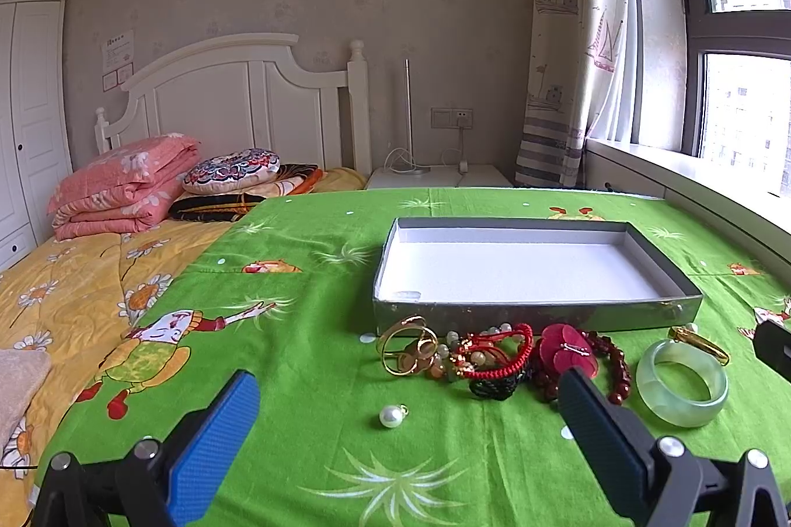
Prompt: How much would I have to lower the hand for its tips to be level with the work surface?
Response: The tool tip's height over the work surface is 8.4 centimeters.

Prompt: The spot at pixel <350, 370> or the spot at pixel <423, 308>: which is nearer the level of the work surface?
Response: The one that's lower is the spot at pixel <350, 370>.

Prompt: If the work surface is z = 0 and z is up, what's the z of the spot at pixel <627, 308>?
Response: Measured up from the work surface, the spot at pixel <627, 308> is at 2.5 centimeters.

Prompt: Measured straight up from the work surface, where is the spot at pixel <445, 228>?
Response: Relative to the work surface, the height of the spot at pixel <445, 228> is 2.1 centimeters.

